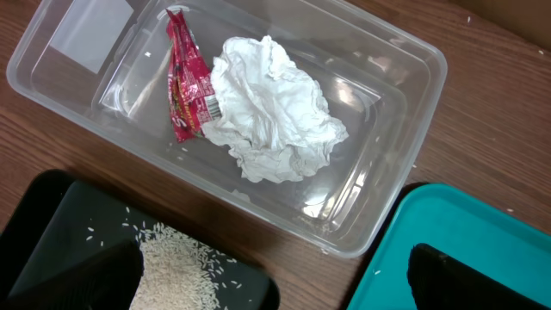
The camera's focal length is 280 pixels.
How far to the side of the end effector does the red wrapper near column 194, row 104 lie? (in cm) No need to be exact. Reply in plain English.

The lateral shift required before the jaws line up with the red wrapper near column 194, row 104 is 9 cm left.

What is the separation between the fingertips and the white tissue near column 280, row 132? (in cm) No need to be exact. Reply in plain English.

Right now, the white tissue near column 280, row 132 is 20 cm from the gripper tips.

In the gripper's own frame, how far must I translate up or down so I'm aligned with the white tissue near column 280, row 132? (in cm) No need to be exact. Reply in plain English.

The up/down offset of the white tissue near column 280, row 132 from the tool axis, in the end effector's frame, is 3 cm down.

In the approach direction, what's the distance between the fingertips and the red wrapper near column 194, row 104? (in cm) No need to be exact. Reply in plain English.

Counting only the direction the gripper points, the red wrapper near column 194, row 104 is ahead of the jaw tips by 22 cm.

